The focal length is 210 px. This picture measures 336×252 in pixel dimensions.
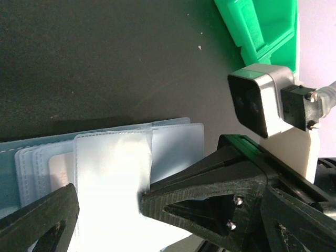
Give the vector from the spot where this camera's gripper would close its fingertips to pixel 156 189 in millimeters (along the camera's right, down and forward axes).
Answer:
(-9, 9, 45)

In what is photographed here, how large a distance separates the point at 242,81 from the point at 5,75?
0.122m

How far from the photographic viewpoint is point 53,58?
0.099m

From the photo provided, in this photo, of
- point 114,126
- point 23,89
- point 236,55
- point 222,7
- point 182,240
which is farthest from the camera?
point 236,55

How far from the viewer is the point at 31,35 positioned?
91 millimetres

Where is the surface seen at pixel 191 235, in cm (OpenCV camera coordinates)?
(2.5, 11.6, 22.0)

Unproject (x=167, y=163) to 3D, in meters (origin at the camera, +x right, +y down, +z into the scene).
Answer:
(-0.001, 0.027, 0.157)

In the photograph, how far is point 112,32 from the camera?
5.04 inches

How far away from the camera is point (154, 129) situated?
14.6 cm

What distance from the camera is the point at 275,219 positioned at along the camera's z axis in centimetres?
8.3

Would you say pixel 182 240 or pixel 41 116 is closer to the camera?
pixel 41 116

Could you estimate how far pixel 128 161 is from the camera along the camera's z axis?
0.124 m

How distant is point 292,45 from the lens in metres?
0.404

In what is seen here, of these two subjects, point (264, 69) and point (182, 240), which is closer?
point (264, 69)

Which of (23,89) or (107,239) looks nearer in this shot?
(23,89)

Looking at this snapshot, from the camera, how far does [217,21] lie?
0.870ft

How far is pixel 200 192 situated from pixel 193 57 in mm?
140

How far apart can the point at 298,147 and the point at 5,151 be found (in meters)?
0.155

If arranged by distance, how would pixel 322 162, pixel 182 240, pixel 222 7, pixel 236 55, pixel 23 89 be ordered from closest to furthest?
pixel 23 89, pixel 322 162, pixel 182 240, pixel 222 7, pixel 236 55

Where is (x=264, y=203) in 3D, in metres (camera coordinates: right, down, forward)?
(0.043, 0.034, 0.092)

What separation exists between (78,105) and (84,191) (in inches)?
1.78

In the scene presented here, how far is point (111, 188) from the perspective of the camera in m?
0.116

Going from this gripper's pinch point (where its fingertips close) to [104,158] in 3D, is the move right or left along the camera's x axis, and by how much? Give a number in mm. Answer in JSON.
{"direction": "left", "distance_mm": 35}

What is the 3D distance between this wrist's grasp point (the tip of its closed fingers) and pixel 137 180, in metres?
0.040

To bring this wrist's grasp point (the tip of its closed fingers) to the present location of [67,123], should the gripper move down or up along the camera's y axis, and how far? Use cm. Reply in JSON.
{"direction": "up", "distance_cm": 3.5}

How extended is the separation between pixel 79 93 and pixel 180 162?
9.4 cm

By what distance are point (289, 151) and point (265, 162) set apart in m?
0.017
